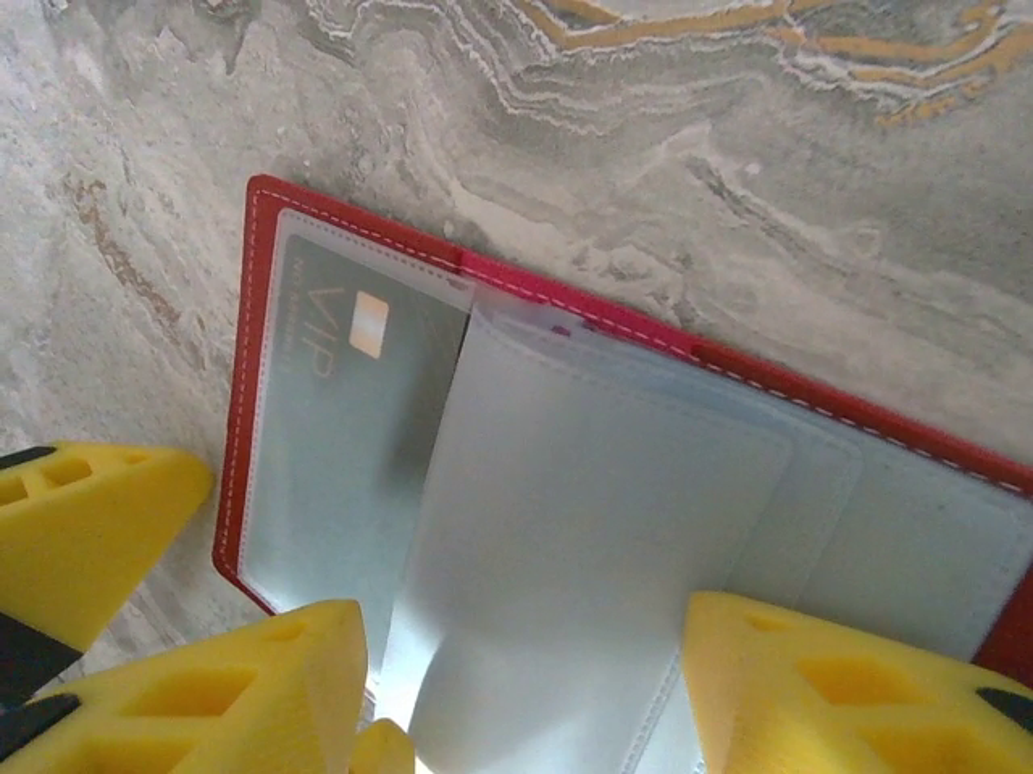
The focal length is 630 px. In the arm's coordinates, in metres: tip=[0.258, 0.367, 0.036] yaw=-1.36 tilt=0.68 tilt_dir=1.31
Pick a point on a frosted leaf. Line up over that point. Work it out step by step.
Frosted leaf: pixel (565, 516)
Going straight down, the gripper lands at: (547, 610)
Offset right in the image ≈ 0.004 m
Offset up in the image ≈ 0.017 m
Image right, in the arm's axes = (cos(yaw), sin(yaw)) = (cos(-1.36), sin(-1.36)) = (0.209, -0.978)
Image up, in the arm's axes = (-sin(yaw), cos(yaw)) = (0.978, 0.209)
Move = offset right × image right + offset up × image up = 0.004 × (0.209, -0.978) + 0.017 × (0.978, 0.209) = (0.017, 0.000) m
New position = tip + move = (0.258, 0.367) + (0.017, 0.000) = (0.275, 0.367) m
Distance to move = √(0.017² + 0.000²) = 0.017 m
Lined up already (within 0.02 m)? 0.017 < 0.02, so yes
